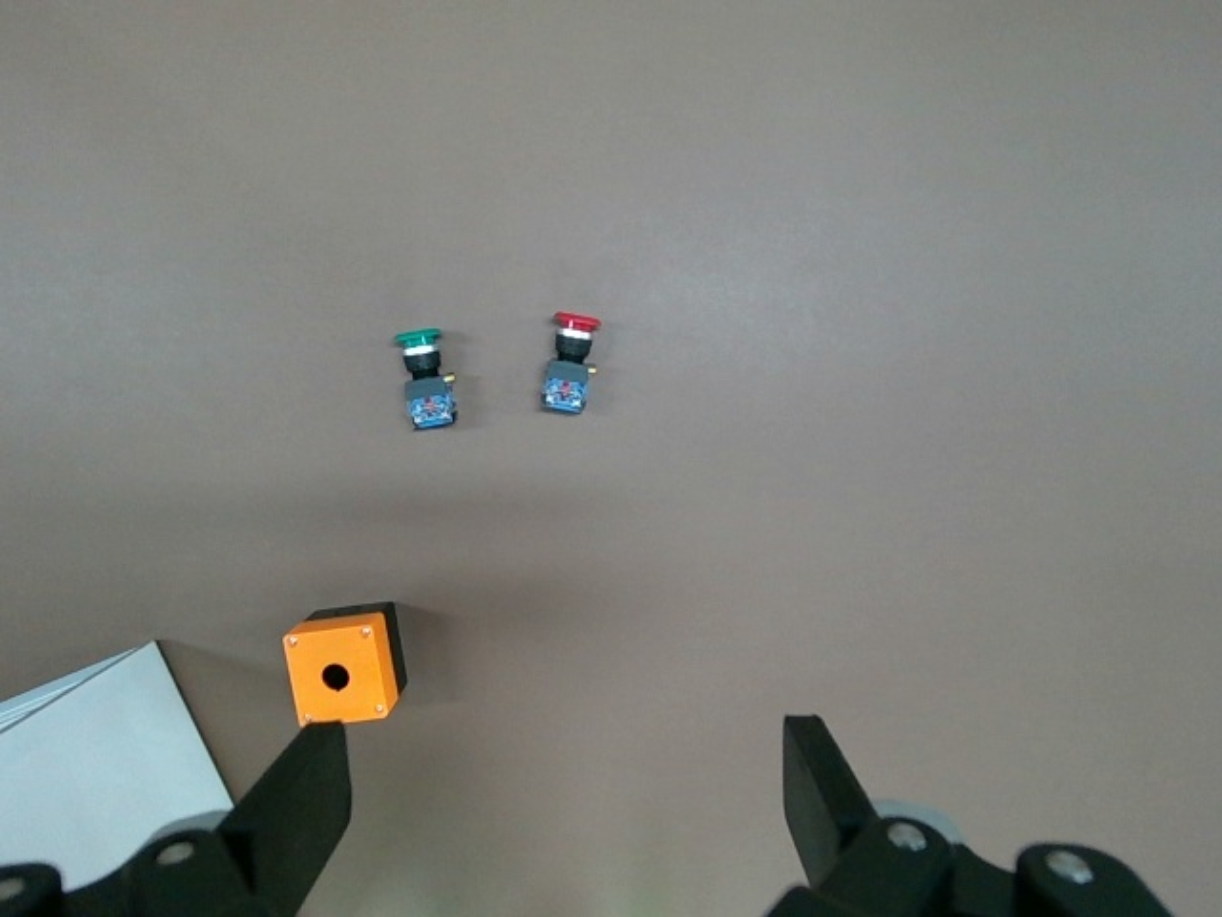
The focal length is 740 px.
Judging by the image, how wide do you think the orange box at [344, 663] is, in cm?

I'd estimate 8.5 cm.

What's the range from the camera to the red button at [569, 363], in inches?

23.3 in or so.

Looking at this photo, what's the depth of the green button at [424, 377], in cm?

The depth is 59.6 cm.

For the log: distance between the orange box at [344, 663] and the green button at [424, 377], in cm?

Around 23.5 cm, point to point.

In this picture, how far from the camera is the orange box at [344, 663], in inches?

The depth is 22.7 in.

